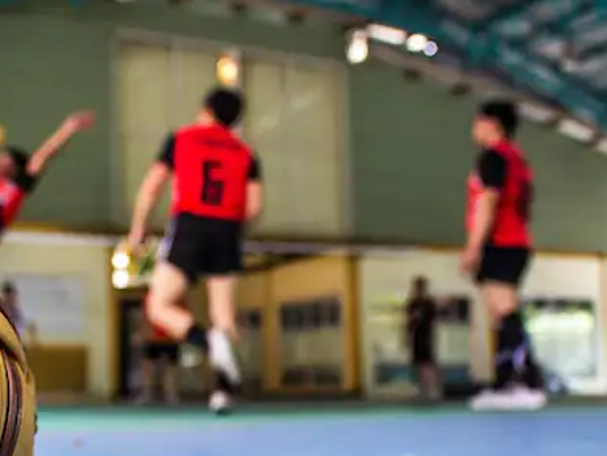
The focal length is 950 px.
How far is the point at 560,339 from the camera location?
19.9 metres

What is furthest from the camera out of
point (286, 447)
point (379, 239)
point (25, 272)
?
point (379, 239)

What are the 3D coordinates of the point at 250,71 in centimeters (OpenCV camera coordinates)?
(-103, -300, 1841)

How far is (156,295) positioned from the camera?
550 centimetres

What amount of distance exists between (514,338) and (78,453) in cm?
400

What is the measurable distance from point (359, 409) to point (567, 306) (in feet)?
41.1

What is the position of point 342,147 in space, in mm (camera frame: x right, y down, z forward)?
(730, -1553, 18859)

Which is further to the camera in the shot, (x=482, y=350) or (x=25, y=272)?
(x=482, y=350)

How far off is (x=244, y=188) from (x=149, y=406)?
5.84 metres

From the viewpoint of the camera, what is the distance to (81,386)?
51.1 feet

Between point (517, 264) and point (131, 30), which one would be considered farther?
point (131, 30)

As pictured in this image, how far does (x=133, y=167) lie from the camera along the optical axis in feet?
55.2

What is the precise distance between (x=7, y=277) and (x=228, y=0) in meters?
6.81

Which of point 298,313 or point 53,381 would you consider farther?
point 298,313

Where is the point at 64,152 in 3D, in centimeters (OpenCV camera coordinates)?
(-408, -131, 1599)

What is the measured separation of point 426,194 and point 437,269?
1.58m

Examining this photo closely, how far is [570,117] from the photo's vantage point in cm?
2126

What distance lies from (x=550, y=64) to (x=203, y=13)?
22.6ft

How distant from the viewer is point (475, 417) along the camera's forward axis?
20.8 ft

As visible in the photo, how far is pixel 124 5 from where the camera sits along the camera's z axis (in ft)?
56.1

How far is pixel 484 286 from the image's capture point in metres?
6.65

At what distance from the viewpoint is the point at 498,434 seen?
4.49 metres

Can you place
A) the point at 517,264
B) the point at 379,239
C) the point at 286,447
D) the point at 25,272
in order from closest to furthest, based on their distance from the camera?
the point at 286,447 < the point at 517,264 < the point at 25,272 < the point at 379,239
